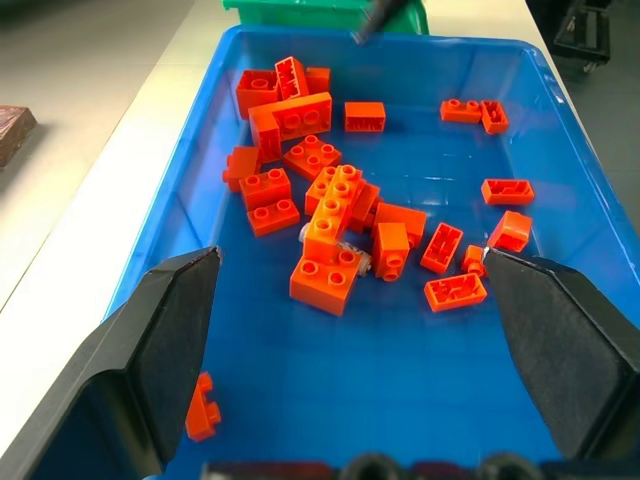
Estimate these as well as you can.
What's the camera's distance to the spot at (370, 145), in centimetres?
29.6 centimetres
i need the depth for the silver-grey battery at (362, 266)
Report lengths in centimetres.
22.1 centimetres
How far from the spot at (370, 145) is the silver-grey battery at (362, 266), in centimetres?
11.4 centimetres
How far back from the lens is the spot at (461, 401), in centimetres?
18.9 centimetres
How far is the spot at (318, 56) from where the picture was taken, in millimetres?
302 millimetres
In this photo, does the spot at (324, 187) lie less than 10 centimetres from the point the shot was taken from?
no
